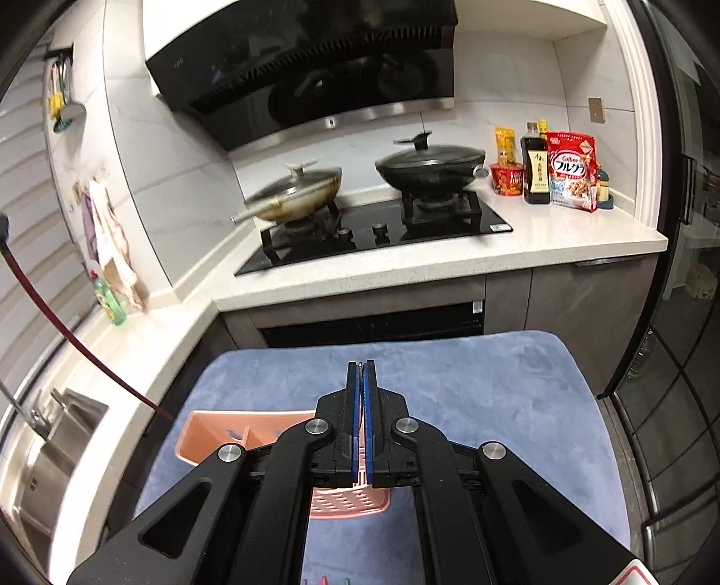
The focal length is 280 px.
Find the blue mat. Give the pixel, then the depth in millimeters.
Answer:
[473, 383], 372 millimeters

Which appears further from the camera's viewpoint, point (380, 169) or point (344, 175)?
point (344, 175)

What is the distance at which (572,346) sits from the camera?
0.68 metres

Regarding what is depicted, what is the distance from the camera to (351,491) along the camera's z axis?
19.8 centimetres

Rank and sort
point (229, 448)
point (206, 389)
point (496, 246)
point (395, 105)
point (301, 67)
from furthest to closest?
1. point (395, 105)
2. point (301, 67)
3. point (496, 246)
4. point (206, 389)
5. point (229, 448)

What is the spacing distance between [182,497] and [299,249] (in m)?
0.76

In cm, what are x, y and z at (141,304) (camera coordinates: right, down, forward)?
(-71.0, 0.6, 69.3)

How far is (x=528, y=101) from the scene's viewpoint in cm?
73.9

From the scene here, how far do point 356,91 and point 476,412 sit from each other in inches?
37.46

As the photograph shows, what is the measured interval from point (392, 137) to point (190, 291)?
883 millimetres

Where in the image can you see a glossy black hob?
(383,234)

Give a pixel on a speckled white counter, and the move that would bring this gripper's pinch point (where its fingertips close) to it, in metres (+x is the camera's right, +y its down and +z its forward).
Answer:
(562, 243), offset (0.461, -0.173, 0.384)

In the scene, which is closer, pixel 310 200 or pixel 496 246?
pixel 496 246

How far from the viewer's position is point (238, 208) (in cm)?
104.3

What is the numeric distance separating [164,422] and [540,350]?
0.72 meters

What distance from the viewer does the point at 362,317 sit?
67.1cm

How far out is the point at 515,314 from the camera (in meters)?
0.63

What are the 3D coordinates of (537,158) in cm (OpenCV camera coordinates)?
(53.5, -43.9, 64.0)

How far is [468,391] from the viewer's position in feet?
1.19

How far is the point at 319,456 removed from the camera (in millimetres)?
71
